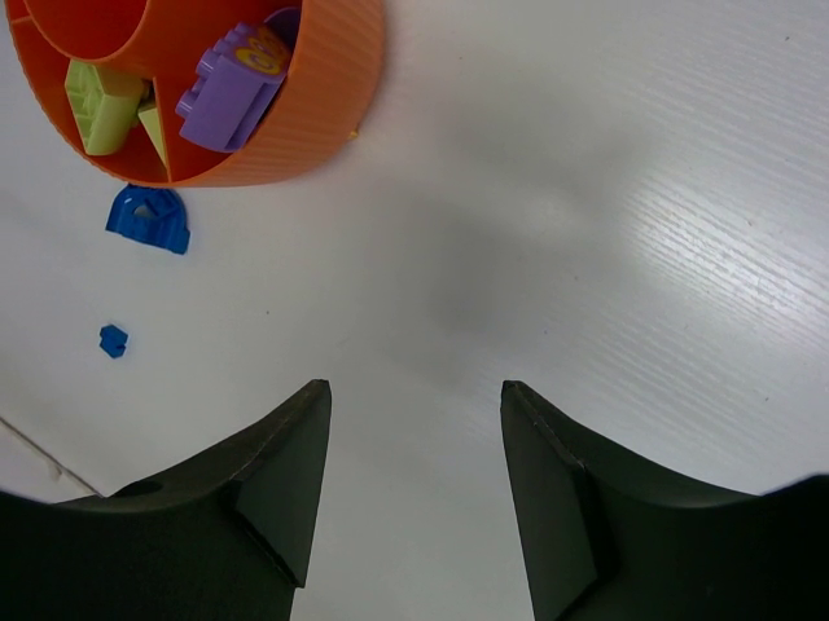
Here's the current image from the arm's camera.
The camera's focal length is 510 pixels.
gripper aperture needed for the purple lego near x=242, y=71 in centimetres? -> 2.5 cm
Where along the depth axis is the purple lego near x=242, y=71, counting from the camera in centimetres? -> 16.1 cm
